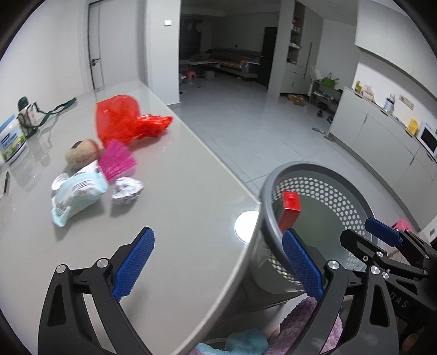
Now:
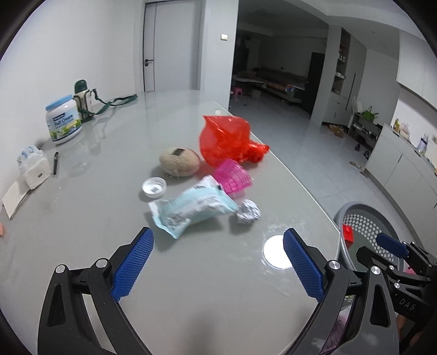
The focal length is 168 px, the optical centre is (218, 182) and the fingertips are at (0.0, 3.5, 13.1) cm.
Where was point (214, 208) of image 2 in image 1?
[85, 192]
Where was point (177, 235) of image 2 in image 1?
[63, 223]
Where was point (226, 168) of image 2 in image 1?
[109, 149]
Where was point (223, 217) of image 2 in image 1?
[105, 200]
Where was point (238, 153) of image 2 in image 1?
[125, 131]
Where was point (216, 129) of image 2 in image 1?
[103, 112]
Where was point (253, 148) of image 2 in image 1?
[146, 123]
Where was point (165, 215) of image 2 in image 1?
[57, 206]
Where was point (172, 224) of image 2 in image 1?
[60, 214]
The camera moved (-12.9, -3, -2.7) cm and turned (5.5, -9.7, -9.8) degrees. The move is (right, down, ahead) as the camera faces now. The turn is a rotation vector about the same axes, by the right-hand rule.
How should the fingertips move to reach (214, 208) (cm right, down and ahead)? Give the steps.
Same point in image 1: (85, 192)
Lens distortion: too large to triangulate
Depth ≈ 20.9 cm
Right of the camera = (x - centre x) × depth / focal length = (214 - 218) × 20.9 / 168 = -0.5 cm
Down from the camera = (y - centre y) × depth / focal length = (208 - 182) × 20.9 / 168 = 3.2 cm
Offset = (right, down, depth) - fingertips = (-0.5, 3.2, 20.9) - (0.0, 3.5, 13.1) = (-0.5, -0.3, 7.8) cm
Between the fingers? no
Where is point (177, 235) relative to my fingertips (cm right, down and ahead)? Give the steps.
Same point in image 1: (63, 223)
Lens distortion: too large to triangulate
Depth ≈ 19.5 cm
Right of the camera ≈ -5.0 cm
Down from the camera ≈ 6.4 cm
Offset = (right, down, depth) - fingertips = (-5.0, 6.4, 19.5) - (0.0, 3.5, 13.1) = (-5.0, 2.9, 6.4) cm
Between the fingers? no
